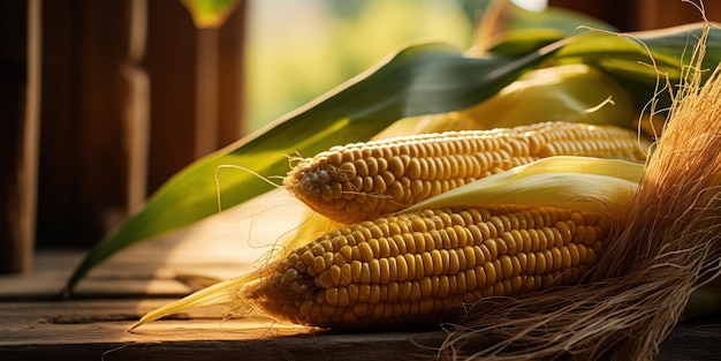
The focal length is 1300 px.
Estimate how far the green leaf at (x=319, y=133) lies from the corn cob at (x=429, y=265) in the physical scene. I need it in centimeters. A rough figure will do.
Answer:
11 cm.
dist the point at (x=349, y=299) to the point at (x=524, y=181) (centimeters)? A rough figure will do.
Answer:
9 cm.
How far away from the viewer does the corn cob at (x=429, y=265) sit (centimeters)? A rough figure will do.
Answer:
50 cm.
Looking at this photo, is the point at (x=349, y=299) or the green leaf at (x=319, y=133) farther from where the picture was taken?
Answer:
The green leaf at (x=319, y=133).
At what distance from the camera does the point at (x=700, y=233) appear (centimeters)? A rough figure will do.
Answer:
52 cm.
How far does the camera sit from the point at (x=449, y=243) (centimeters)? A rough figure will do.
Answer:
51 cm.
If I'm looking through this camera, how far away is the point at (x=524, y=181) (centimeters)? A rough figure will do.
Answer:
53 cm.
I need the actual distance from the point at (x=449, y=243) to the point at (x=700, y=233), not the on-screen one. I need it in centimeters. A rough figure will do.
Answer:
10 cm.
